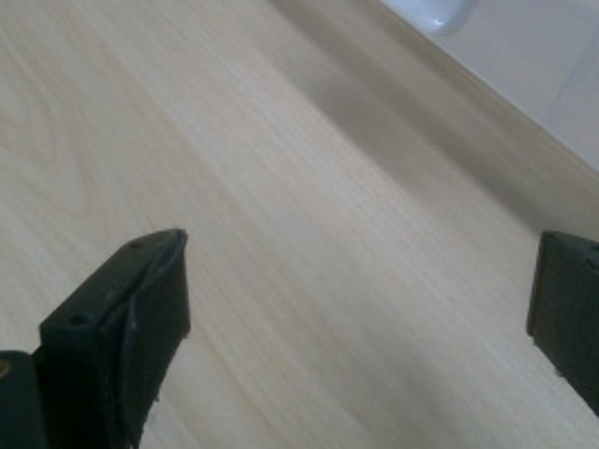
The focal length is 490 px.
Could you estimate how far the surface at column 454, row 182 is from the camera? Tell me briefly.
Close to 17.7 cm.
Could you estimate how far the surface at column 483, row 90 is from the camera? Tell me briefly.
Close to 19.1 cm.
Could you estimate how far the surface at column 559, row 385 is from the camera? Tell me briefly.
Close to 14.8 cm.
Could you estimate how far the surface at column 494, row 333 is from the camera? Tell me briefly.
Close to 15.5 cm.
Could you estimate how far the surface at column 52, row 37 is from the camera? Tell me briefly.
Close to 21.9 cm.
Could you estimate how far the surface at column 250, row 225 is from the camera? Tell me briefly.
Close to 17.7 cm.
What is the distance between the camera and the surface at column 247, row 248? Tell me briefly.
17.3 cm, roughly.
